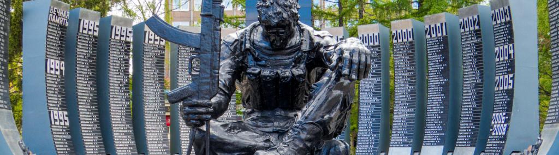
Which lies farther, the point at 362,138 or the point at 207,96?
the point at 362,138

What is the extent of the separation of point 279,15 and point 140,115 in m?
9.85

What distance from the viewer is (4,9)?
12.8m

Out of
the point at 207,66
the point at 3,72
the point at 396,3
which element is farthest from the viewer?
the point at 396,3

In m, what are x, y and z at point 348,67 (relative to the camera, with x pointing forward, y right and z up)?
(5.09, 0.42, 0.06)

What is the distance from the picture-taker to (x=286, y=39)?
597 cm

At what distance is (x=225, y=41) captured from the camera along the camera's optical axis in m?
6.17

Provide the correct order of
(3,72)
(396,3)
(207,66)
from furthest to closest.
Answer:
(396,3), (3,72), (207,66)

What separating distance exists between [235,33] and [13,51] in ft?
48.1

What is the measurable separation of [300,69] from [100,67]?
9.55 metres

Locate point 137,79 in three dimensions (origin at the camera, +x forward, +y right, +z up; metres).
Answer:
(15.08, -2.58, -0.04)

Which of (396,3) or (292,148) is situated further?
(396,3)

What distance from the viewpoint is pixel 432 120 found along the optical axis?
14.5 metres

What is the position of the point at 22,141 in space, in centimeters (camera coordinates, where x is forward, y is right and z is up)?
(1248, -388, -97)

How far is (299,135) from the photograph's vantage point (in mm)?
5121

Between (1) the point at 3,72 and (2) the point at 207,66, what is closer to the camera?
(2) the point at 207,66

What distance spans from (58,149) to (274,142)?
8.65 m

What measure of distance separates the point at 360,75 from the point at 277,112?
3.64 ft

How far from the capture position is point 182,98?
16.5ft

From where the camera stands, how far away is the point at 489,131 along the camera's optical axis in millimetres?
13812

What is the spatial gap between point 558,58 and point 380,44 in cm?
367

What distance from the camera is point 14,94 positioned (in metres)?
20.2

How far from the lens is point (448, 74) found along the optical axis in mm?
14523
